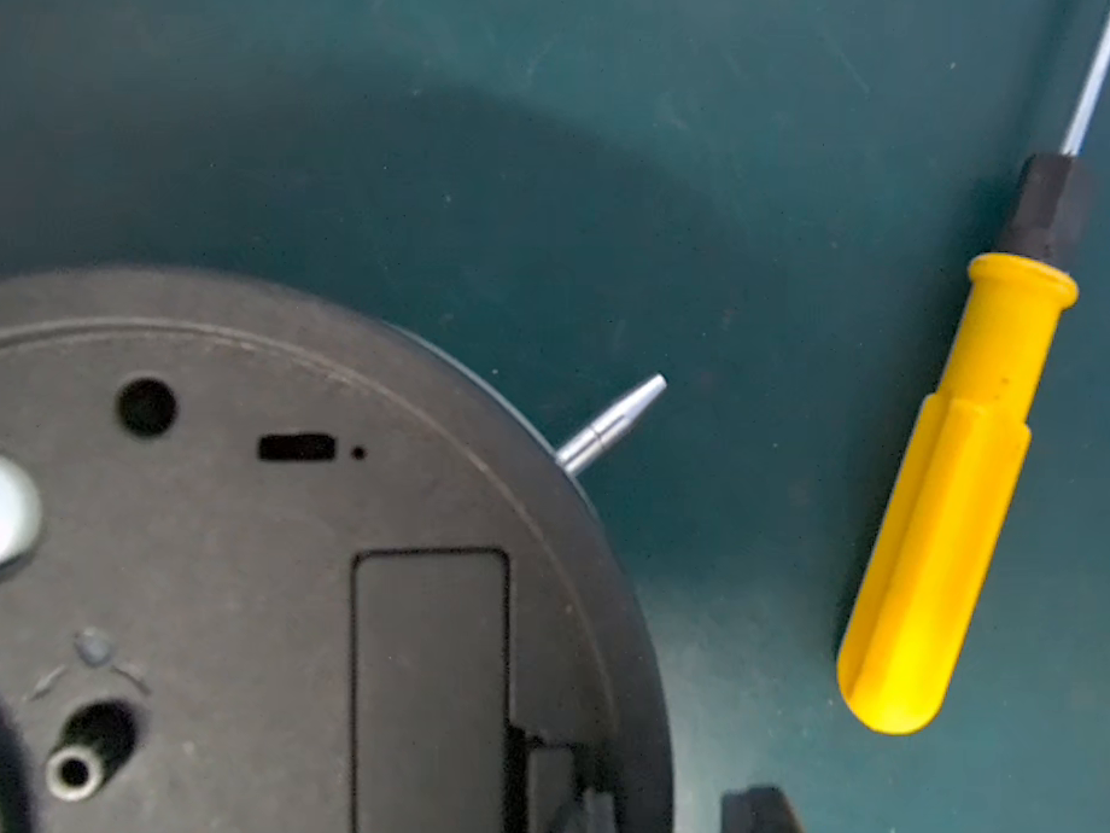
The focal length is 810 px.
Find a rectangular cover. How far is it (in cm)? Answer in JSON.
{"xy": [428, 809], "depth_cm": 9.3}
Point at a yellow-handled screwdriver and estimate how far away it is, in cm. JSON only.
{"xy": [954, 520], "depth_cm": 14.4}
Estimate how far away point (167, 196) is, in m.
0.137
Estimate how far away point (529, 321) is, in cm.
14.7
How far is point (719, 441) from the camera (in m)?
0.153
